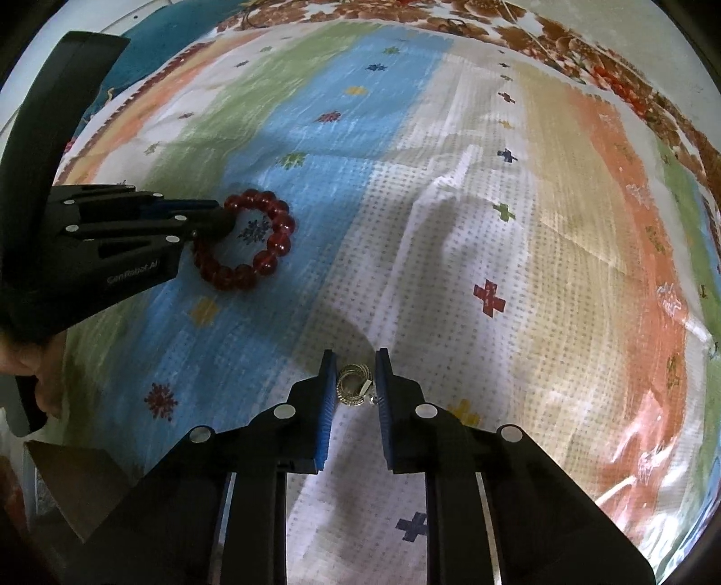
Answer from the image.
Report the depth value at point (196, 338). Use a full sentence.

Point (196, 338) has a depth from the camera of 13.1 cm.

Depth comparison between point (373, 267) and point (388, 527): which is farther? Use a full sentence.

In this photo, of point (373, 267) and point (388, 527), the more distant one is point (373, 267).

How far away from the viewer does point (355, 258) sit? Use a full sentence.

The photo places point (355, 258) at a depth of 14.0 cm.

What's the range from the camera to point (335, 371)? Use a full sentence.

The distance between the lens and point (335, 371) is 11.6 cm.

How far is point (287, 321) from me, looking through this camera? Use a full sentence.

Point (287, 321) is at a depth of 13.2 cm.

Tell me how far it is between point (287, 321) and point (355, 258). Use a full sentence.

The vector from point (287, 321) to point (355, 258) has a length of 4.7 cm.

